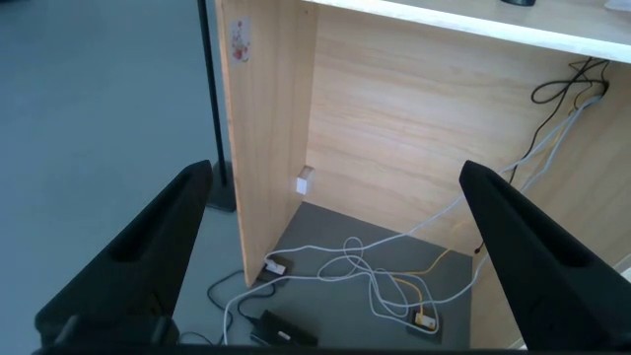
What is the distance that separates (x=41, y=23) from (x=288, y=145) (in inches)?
100.99

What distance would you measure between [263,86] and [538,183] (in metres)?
0.813

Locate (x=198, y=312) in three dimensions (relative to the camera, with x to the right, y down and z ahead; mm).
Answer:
(-381, 421, 1076)

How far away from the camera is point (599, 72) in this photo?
80.3 centimetres

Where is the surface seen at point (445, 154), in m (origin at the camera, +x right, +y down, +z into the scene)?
(0.423, -0.094, 1.073)

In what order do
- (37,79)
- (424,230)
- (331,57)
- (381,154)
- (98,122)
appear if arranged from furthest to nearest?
1. (37,79)
2. (98,122)
3. (424,230)
4. (381,154)
5. (331,57)

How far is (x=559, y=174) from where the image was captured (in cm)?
85.6

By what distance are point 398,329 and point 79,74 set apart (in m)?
2.248

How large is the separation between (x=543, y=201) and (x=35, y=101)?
94.07 inches

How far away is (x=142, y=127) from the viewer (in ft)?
5.593

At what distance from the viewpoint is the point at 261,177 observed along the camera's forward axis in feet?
3.029

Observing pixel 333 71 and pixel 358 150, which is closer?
pixel 333 71

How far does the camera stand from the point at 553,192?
85.7 cm

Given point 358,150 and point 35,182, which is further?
point 35,182

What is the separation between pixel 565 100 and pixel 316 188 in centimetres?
84.2

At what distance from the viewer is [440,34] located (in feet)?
2.896

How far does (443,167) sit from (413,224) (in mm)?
292

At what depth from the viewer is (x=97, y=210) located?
1.334m

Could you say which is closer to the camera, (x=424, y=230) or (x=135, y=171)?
(x=424, y=230)

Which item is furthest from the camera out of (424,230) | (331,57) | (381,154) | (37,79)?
(37,79)

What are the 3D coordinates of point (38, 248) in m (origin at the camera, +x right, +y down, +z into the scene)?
(-1.004, 0.235, 1.201)

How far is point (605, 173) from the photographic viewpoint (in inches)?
27.31

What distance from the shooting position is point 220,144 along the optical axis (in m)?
1.540
